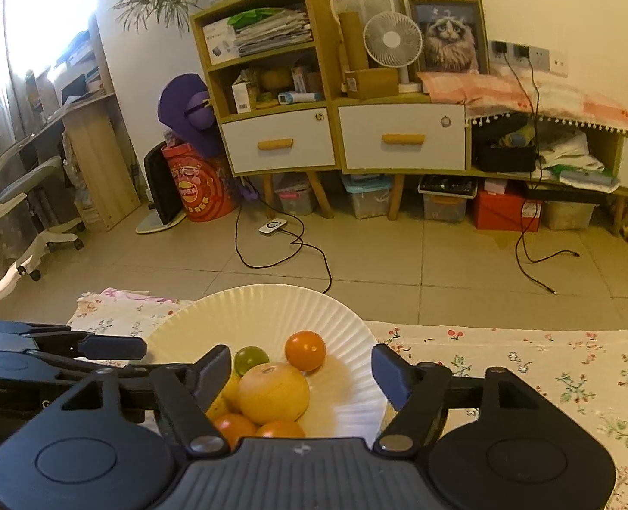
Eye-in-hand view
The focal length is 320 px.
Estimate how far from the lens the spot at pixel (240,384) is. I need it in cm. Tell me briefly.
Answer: Looks like 20.9 centimetres.
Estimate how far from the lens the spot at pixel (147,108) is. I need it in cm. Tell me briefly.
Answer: Looks like 131.5 centimetres.
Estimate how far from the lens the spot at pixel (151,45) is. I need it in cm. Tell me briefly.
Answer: Looks like 109.4 centimetres.
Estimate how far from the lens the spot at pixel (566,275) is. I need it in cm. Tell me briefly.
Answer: Looks like 69.8 centimetres.
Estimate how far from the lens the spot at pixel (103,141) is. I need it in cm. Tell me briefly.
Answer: Looks like 139.2 centimetres.
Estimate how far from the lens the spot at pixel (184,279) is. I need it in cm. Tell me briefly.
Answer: Looks like 98.7 centimetres.
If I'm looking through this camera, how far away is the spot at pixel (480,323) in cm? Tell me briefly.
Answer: Depth: 65.8 centimetres.
